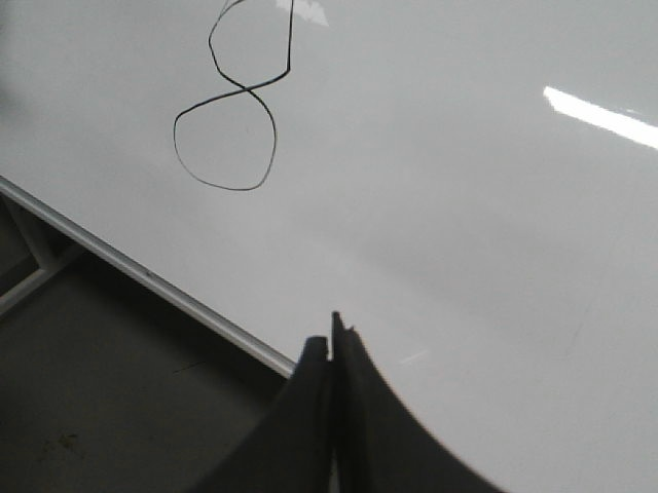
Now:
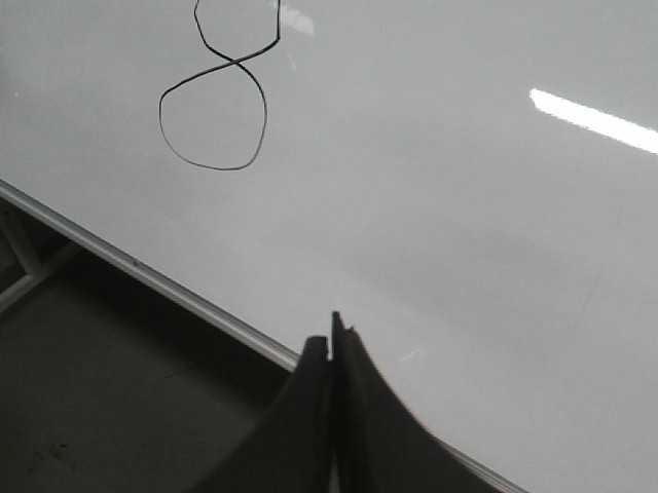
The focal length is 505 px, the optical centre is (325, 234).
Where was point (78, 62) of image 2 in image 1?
[97, 80]
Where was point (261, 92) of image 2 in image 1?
[271, 119]
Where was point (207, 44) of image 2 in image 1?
[220, 71]
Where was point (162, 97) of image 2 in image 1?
[177, 118]
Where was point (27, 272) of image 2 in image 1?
[40, 266]
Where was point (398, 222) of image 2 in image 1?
[398, 248]
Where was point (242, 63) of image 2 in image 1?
[253, 90]
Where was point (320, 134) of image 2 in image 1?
[326, 161]
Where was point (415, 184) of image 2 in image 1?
[415, 214]
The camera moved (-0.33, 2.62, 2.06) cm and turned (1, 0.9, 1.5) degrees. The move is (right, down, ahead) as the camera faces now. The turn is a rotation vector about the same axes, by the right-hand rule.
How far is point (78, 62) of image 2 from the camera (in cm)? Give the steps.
Match in image 1: (97, 80)
Lens distortion: small
Corrected for the turn = (97, 80) rotated by (-1, -0.9, -1.5) degrees = (85, 95)
Disparity in y = 95 - 62 = 33 px
Pixels from centre = 95 - 234 = -139 px
Depth = (focal length * move down - pixels from centre * move ahead) / disparity = (505 * 2.62 - (-139) * 2.06) / 33 = (1323.1 - (-286.34)) / 33 = 1609.44 / 33 = 48.8 cm
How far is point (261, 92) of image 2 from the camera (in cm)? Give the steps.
Match in image 1: (271, 119)
Lens distortion: small
Corrected for the turn = (271, 119) rotated by (-1, -0.9, -1.5) degrees = (260, 130)
Disparity in y = 130 - 92 = 38 px
Pixels from centre = 130 - 234 = -104 px
Depth = (focal length * move down - pixels from centre * move ahead) / disparity = (505 * 2.62 - (-104) * 2.06) / 38 = (1323.1 - (-214.24)) / 38 = 1537.34 / 38 = 40.5 cm
